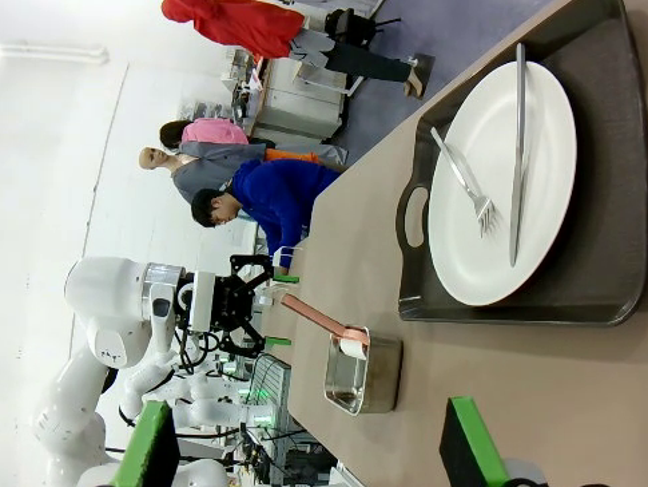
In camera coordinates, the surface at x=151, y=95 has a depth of 4.32m.
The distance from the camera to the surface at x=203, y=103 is 4.49m.
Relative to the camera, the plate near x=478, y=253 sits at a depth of 0.50m.
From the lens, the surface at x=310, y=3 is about 3.73m away.
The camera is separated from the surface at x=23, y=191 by 3.89m.
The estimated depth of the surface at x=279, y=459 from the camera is 2.07m.
